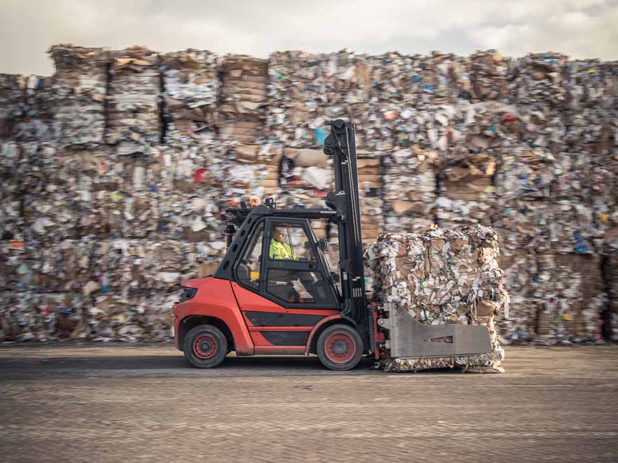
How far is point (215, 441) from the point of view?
3562mm

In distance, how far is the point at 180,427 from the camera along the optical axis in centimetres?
387

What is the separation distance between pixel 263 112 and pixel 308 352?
15.9 ft

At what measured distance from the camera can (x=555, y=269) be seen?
8612 mm

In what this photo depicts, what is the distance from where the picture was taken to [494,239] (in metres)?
6.05

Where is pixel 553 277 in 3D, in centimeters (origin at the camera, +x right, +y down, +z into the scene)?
(393, 75, 858)

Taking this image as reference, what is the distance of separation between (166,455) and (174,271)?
228 inches

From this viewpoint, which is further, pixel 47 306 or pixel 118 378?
pixel 47 306

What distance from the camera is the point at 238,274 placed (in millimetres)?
6252

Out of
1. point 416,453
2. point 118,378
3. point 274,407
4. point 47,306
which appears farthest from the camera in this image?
point 47,306

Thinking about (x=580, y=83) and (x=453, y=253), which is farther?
(x=580, y=83)

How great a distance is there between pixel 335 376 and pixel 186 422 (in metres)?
2.10

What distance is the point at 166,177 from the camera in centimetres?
917

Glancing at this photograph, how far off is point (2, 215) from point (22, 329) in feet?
6.39

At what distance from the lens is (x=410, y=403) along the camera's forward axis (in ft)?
14.8

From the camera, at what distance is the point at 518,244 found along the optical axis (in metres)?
8.72

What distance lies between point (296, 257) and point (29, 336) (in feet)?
17.3

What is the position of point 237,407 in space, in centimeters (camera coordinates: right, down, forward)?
(-59, 145, 444)

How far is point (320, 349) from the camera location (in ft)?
20.0

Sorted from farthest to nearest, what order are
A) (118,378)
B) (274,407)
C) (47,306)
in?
(47,306)
(118,378)
(274,407)

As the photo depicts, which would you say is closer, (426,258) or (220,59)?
(426,258)

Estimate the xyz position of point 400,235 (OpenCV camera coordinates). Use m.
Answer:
(1.07, 0.05, 6.22)

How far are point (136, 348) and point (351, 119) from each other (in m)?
5.11
